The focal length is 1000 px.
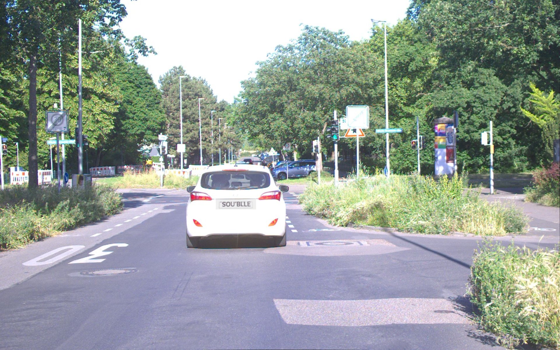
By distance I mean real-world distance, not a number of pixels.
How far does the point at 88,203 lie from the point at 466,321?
16889mm

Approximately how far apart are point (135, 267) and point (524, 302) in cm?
748

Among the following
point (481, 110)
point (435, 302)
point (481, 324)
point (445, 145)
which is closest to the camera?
point (481, 324)

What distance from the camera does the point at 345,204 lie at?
2535cm

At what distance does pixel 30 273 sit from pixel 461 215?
32.0ft

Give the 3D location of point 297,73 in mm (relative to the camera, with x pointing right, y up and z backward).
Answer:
(1396, 7024, -72318)

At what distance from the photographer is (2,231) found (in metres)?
18.2

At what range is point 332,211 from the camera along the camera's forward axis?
27.7 meters

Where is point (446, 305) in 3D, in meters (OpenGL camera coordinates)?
(1.74, -1.37, -10.32)

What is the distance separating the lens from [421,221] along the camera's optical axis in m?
21.0

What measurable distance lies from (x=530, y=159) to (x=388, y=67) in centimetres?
1284

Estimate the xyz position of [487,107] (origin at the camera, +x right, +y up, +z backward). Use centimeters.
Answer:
(1541, 467, -7354)

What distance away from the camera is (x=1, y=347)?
8.22 m

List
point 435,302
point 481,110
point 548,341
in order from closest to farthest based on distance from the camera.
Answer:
point 548,341
point 435,302
point 481,110

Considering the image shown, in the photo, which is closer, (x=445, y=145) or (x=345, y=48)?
(x=445, y=145)

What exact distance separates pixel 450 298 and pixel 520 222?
379 inches

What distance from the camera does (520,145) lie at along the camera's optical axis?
74.1 metres

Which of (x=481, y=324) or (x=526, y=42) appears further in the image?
(x=526, y=42)

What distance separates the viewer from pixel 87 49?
3616 centimetres

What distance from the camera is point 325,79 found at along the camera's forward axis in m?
72.9

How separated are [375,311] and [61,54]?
27.7m

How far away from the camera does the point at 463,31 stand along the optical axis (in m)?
43.3

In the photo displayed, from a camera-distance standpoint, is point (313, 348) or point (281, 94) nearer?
point (313, 348)
